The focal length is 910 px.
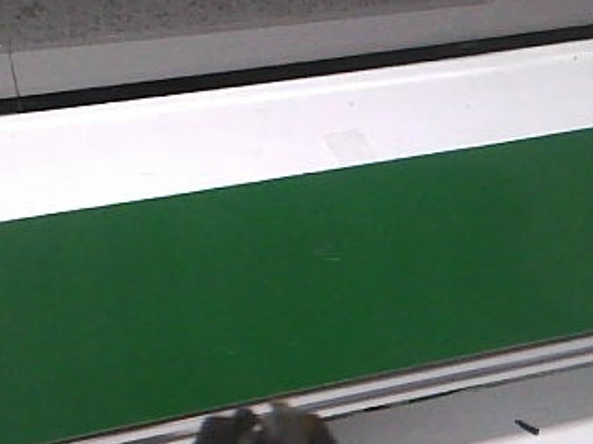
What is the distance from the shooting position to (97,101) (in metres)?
0.691

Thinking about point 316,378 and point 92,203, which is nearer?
point 316,378

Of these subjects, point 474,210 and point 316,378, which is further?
point 474,210

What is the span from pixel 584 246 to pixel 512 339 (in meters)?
0.083

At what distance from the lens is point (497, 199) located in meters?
0.509

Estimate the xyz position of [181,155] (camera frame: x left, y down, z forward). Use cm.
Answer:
(8.1, -4.7, 64.1)

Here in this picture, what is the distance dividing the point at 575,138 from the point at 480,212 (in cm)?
9.6

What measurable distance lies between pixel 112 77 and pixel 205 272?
0.272 meters

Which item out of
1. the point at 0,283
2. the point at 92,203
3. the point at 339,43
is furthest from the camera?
the point at 339,43

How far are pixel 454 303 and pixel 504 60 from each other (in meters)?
0.357

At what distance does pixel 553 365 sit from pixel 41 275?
254 mm

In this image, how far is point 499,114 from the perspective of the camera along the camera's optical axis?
69.2 centimetres

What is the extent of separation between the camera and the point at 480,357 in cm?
42.3

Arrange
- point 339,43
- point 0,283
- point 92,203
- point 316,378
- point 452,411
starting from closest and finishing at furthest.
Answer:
point 316,378 < point 0,283 < point 452,411 < point 92,203 < point 339,43

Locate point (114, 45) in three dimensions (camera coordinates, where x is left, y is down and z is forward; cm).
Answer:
(13.1, -12.7, 66.0)

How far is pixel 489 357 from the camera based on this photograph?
42.4 cm

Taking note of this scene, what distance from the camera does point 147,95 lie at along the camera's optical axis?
698 millimetres

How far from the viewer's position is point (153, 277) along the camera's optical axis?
0.455m

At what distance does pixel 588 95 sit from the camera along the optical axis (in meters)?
0.715

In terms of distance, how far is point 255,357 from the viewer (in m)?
0.417

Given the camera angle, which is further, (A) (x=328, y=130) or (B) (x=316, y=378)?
(A) (x=328, y=130)

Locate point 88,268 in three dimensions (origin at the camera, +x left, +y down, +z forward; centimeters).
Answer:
(10.6, 2.4, 45.7)

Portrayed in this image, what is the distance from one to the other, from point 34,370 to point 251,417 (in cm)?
31.2
